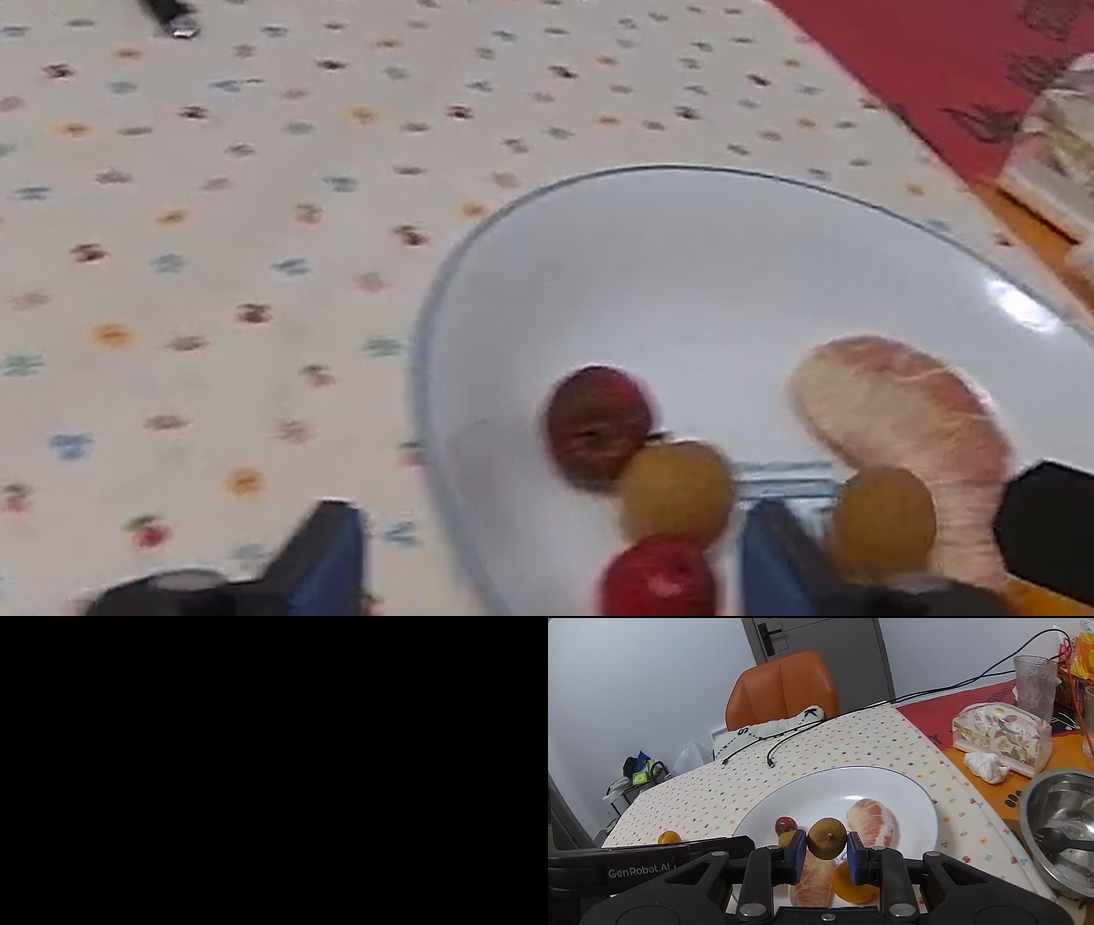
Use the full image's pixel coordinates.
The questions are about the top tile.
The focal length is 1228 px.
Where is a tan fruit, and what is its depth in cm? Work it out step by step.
Pixel: (680, 486)
Edges: (616, 487), (735, 499)
Span in the image = √((735 − 616)² + (499 − 487)²) = 120 px
True span ≈ 2.6 cm
Depth = focal length × true span / span in the image = 1228 × 2.6 / 120 = 26.6 cm
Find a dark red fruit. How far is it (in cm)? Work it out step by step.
Pixel: (596, 425)
Edges: (555, 473), (632, 378)
Span in the image = √((632 − 555)² + (473 − 378)²) = 122 px
True span ≈ 2.7 cm
Depth = focal length × true span / span in the image = 1228 × 2.7 / 122 = 27.2 cm
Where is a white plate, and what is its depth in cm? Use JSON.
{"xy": [734, 195], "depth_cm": 33.3}
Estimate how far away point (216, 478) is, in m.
0.252
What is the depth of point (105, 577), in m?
0.222
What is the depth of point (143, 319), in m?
0.280
